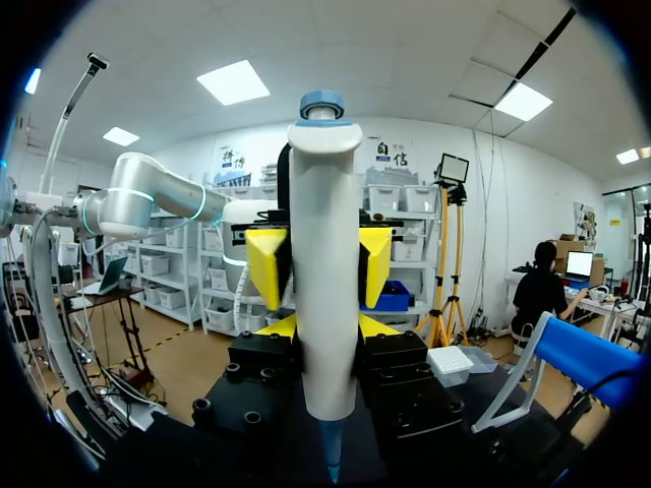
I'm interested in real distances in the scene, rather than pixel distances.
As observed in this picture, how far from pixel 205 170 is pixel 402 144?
2.610 m

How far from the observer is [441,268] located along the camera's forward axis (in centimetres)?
157.1

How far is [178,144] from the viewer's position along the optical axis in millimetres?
2657

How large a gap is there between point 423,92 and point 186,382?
336.1cm

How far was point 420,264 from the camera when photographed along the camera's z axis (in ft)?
5.562

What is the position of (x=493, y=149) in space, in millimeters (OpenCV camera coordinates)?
(2213, -1181, 2088)

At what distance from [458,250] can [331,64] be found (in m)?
2.040

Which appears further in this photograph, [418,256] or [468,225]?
[468,225]

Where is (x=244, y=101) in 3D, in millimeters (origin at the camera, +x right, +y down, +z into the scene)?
(-954, -1528, 1917)

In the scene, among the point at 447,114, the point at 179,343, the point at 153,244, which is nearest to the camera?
the point at 179,343

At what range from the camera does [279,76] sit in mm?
1569

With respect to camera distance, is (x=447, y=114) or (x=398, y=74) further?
(x=447, y=114)

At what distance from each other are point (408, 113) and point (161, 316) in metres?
4.084

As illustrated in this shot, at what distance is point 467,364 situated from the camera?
408 millimetres

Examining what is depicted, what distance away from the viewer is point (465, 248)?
6.965 feet

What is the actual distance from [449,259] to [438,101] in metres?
1.761

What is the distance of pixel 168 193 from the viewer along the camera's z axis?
38.4cm

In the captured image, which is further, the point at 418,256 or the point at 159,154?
the point at 159,154

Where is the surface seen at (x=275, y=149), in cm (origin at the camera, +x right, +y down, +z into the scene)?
(-67.2, -107.8, 243.5)

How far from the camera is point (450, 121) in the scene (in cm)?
209.8

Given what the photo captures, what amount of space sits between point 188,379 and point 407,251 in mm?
2106

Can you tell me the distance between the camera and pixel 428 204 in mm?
1698

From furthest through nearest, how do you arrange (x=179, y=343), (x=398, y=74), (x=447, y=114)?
1. (x=447, y=114)
2. (x=179, y=343)
3. (x=398, y=74)
